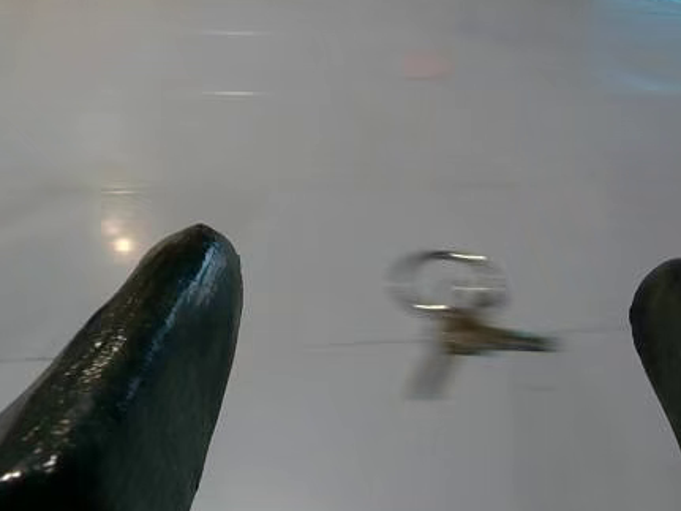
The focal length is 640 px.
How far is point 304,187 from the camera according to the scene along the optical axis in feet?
1.092

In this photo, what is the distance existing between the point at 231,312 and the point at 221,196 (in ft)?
0.754

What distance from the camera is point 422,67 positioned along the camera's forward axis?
1.602 ft

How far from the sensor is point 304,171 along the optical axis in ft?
1.137

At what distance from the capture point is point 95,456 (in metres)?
0.061

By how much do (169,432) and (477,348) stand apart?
181 millimetres

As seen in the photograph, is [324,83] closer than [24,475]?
No

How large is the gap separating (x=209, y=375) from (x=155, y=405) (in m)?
0.018

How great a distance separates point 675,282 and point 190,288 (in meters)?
0.068

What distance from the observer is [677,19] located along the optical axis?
33.50 inches

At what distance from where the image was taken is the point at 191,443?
8.2 centimetres

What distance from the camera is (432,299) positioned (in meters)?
0.263

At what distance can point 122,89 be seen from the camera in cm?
42.6

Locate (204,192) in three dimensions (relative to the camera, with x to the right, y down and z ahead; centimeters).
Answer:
(-6.7, -3.1, 32.7)

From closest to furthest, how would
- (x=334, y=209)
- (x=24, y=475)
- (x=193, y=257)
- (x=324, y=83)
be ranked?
(x=24, y=475) < (x=193, y=257) < (x=334, y=209) < (x=324, y=83)

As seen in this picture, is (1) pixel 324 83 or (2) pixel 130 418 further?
(1) pixel 324 83

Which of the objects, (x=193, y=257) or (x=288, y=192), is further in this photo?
(x=288, y=192)

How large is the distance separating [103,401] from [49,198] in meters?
0.281

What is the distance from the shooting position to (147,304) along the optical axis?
7.8 cm

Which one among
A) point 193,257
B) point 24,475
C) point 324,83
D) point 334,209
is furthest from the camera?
point 324,83

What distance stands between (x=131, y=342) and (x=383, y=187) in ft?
0.893

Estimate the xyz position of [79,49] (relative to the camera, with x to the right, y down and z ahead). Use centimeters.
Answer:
(-18.6, -14.7, 47.9)

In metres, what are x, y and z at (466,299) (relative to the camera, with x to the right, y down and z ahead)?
(0.052, 0.018, 0.263)
